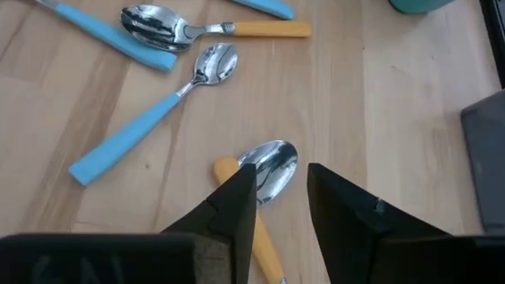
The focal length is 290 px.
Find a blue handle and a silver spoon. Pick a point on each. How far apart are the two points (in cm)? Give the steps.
Blue handle: at (102, 158), depth ≈ 18.2 cm
Silver spoon: at (214, 64), depth ≈ 23.7 cm
Offset across the image ≈ 9.5 cm
Depth offset = 23.7 − 18.2 = 5.5 cm
Distance = √(offset across the image² + depth offset²) = √(9.5² + 5.5²) = 11.0 cm
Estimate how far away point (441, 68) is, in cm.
41.0
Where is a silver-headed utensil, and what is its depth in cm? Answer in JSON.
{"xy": [157, 26], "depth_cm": 21.8}
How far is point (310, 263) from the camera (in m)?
0.228
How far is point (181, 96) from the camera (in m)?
0.222
